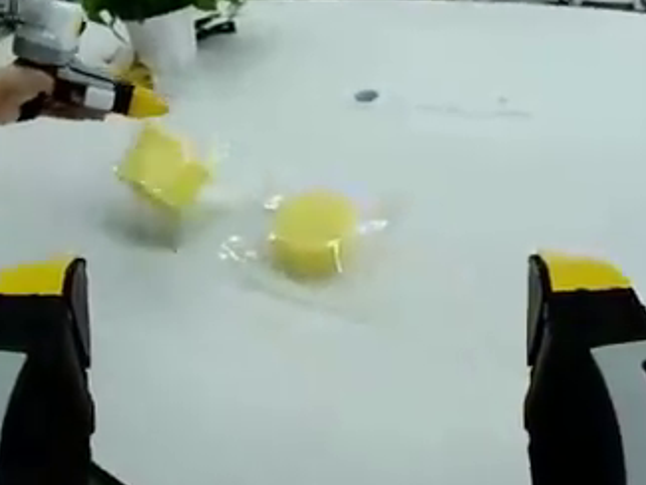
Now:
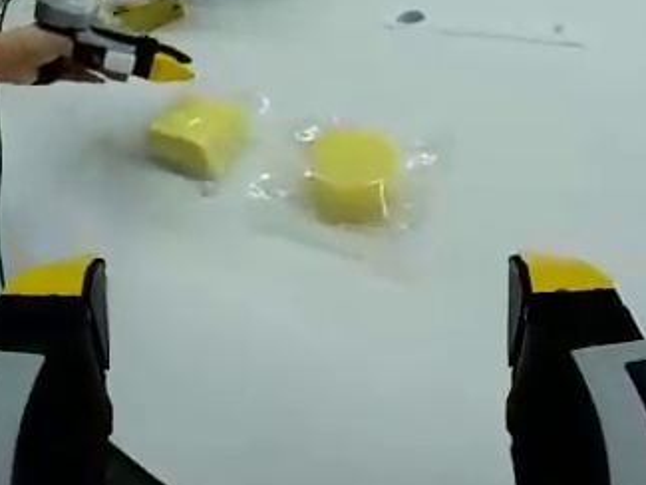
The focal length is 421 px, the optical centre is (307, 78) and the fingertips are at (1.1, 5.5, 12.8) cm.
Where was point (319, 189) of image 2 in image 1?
[284, 250]
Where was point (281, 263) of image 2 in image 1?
[251, 312]
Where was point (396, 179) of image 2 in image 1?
[352, 242]
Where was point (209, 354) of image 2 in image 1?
[187, 389]
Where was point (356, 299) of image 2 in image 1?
[321, 343]
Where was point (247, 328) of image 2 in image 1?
[221, 367]
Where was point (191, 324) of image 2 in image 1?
[169, 363]
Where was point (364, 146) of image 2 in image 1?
[324, 207]
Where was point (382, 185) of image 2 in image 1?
[338, 246]
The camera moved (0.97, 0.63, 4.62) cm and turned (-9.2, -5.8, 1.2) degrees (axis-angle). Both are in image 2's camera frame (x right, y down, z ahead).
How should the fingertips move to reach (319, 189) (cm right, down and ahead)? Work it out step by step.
Same point in image 1: (284, 250)
Lens distortion: too large to triangulate
Estimated depth ≈ 33.0 cm
Right of the camera ≈ 0.9 cm
Down from the camera ≈ 9.0 cm
Offset = (right, down, depth) − fingertips = (0.9, 9.0, 33.0) − (1.1, 5.5, 12.8) = (-0.2, 3.5, 20.2) cm
Would the fingertips close on that exact spot? no
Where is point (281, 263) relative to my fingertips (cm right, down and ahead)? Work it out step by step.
Same point in image 1: (251, 312)
Lens distortion: too large to triangulate
Estimated depth ≈ 30.2 cm
Right of the camera ≈ -2.0 cm
Down from the camera ≈ 14.3 cm
Offset = (right, down, depth) − fingertips = (-2.0, 14.3, 30.2) − (1.1, 5.5, 12.8) = (-3.1, 8.8, 17.4) cm
Would the fingertips close on that exact spot? no
